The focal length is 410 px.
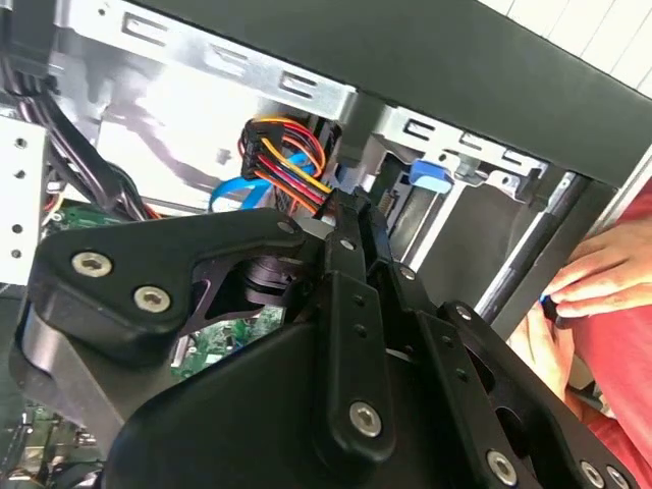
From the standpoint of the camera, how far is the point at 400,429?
7.5cm

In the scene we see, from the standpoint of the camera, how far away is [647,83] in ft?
1.195

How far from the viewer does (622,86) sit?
15.1 cm

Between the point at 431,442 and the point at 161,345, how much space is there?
0.053 metres

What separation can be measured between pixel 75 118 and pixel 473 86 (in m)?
0.199

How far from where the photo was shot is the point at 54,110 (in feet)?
0.479

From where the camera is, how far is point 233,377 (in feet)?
0.229

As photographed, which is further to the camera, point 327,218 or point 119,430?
point 327,218

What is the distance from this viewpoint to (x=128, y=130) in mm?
277

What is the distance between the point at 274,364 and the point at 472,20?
118 mm

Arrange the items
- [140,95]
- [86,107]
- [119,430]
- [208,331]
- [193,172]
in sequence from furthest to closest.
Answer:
1. [208,331]
2. [193,172]
3. [140,95]
4. [86,107]
5. [119,430]

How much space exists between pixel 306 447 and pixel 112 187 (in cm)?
15.8

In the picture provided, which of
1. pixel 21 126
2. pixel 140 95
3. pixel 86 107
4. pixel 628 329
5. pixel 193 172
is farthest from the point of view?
pixel 628 329

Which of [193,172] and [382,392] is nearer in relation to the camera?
[382,392]

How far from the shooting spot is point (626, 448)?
23.25 inches

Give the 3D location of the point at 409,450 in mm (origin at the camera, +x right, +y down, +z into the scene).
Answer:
(15, 37, 71)

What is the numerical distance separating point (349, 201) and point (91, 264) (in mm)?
101

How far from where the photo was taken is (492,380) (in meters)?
0.106

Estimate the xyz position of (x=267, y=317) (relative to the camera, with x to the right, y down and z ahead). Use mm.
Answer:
(-53, 70, 374)

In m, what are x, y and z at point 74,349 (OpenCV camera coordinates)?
(-0.042, 0.018, 0.068)

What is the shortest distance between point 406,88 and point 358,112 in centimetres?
1.7

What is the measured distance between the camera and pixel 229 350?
377 mm

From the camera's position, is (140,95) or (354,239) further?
(140,95)
